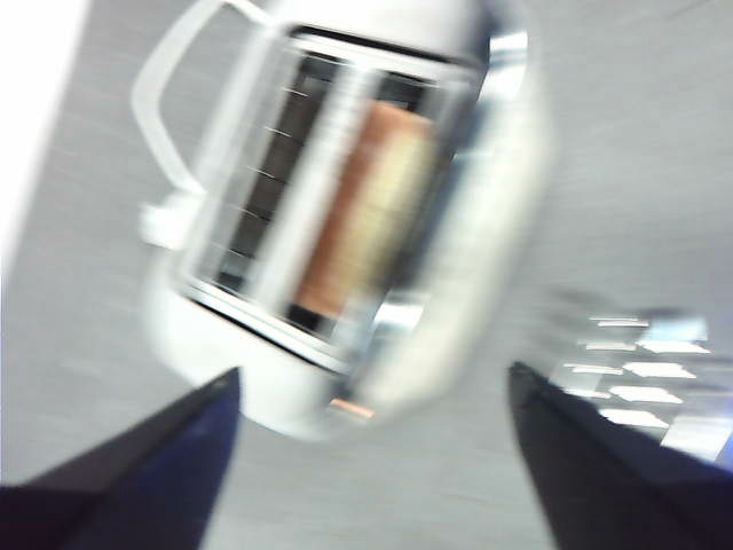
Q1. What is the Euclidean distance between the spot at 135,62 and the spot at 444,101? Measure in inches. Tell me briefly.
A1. About 18.2 inches, straight-line.

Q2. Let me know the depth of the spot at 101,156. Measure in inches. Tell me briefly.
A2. Close to 23.1 inches.

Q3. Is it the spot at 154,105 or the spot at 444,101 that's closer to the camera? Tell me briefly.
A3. The spot at 444,101, it seems.

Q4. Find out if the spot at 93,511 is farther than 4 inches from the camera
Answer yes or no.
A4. no

